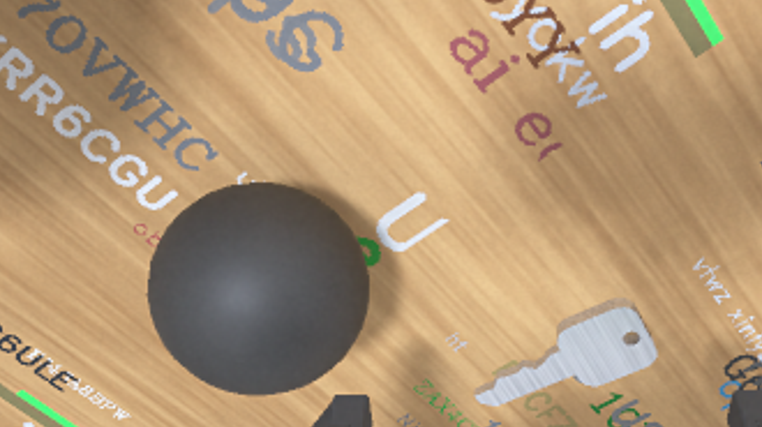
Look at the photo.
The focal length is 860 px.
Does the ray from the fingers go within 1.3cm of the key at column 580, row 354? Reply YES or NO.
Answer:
NO
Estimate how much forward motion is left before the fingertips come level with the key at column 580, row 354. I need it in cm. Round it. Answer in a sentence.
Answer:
The along-axis distance from the fingertips to the key at column 580, row 354 works out to 4cm.
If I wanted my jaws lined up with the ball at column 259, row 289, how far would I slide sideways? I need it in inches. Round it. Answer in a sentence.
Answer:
Laterally, the ball at column 259, row 289 lies away from the gripper tips by 2in left.
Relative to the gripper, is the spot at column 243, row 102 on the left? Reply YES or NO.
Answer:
YES
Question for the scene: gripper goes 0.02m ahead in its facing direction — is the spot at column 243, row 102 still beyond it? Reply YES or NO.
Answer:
YES
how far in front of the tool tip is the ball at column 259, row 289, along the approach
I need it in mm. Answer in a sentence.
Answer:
Counting only the direction the gripper points, the ball at column 259, row 289 is ahead of the jaw tips by 7mm.
